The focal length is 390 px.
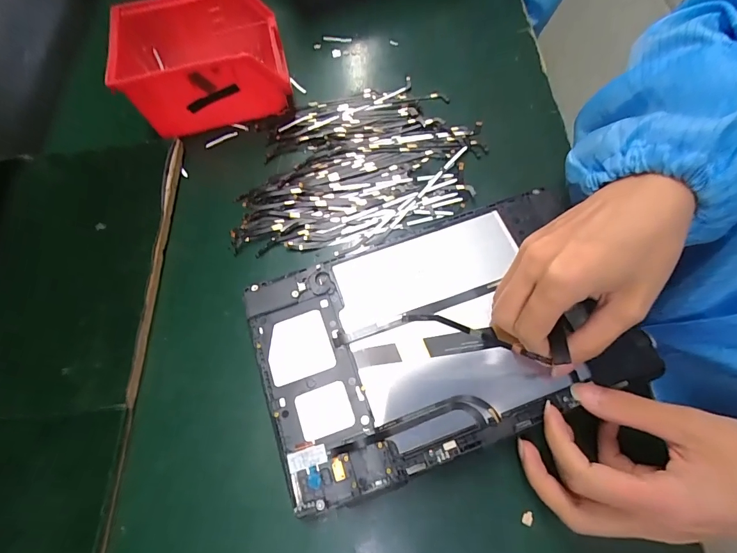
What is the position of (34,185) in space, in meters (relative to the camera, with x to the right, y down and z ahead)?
(-0.307, -0.083, 0.359)

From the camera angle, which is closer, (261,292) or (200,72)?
(261,292)

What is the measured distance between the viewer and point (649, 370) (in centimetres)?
24.1

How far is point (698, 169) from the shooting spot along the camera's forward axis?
20.3 cm

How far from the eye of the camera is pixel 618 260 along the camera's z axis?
200mm

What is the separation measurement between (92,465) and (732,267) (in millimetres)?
421

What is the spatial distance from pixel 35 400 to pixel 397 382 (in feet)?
0.83

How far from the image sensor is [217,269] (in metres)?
0.32

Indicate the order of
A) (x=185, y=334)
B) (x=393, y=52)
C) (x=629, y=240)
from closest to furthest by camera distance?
(x=629, y=240), (x=185, y=334), (x=393, y=52)

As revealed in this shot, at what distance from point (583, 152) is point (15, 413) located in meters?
0.42

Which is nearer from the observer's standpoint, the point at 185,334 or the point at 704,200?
the point at 704,200

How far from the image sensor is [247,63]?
32.2 centimetres

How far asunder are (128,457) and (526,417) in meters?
0.26

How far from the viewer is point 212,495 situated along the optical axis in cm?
25.3

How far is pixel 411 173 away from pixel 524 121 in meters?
0.12

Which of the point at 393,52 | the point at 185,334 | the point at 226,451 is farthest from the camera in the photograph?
the point at 393,52

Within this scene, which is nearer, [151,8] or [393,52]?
[151,8]

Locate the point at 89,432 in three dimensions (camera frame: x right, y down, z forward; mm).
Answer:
(-186, 104, 261)

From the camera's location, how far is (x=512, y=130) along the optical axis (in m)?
0.36

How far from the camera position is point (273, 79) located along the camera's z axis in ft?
1.12

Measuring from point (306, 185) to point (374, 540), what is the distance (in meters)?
0.27

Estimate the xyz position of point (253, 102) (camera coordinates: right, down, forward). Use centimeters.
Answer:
(-10.6, -16.1, 36.1)

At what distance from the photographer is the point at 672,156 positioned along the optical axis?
207 millimetres
